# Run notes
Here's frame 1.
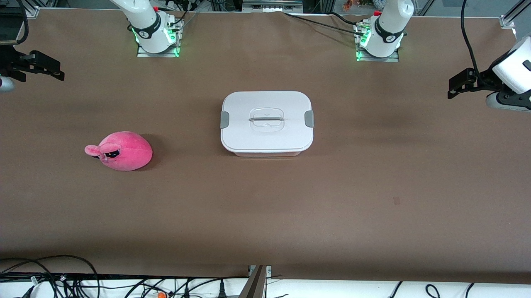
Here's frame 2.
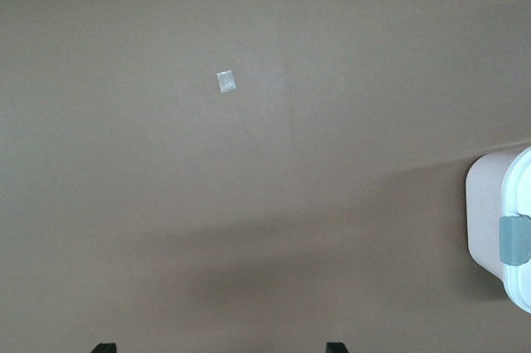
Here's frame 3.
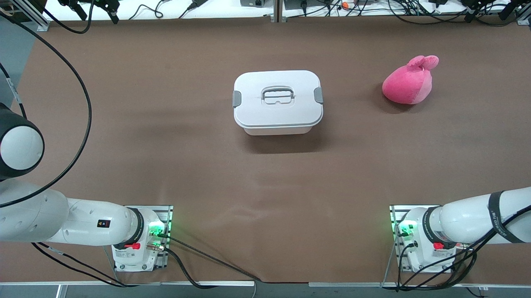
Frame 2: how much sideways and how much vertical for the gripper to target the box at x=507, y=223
right 0.344 m; up 0.030 m
